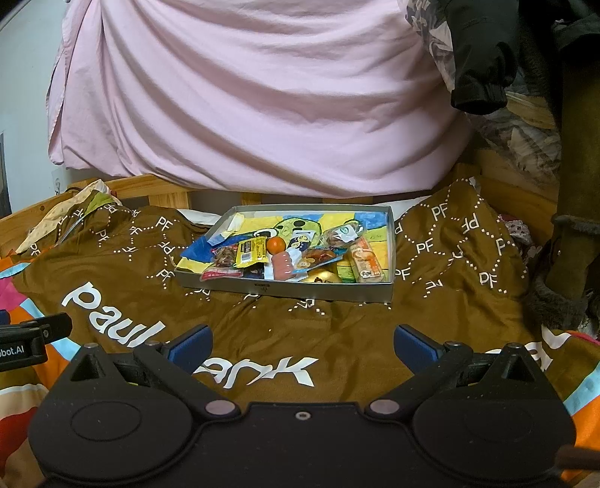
1. Point to the bed quilt. Format: JSON
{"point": [263, 338]}
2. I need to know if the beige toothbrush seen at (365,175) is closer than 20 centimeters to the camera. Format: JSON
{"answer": null}
3. Depth estimate for the surface at (350,290), please. Report lengths in centimetres. Format: JSON
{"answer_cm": 37}
4. So how far away from us is the surface at (107,82) in this picture (centimetres)? Format: JSON
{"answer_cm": 52}
5. Camera-to-shallow grey box seen at (285,291) range (centimetres)? Format: JSON
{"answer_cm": 40}
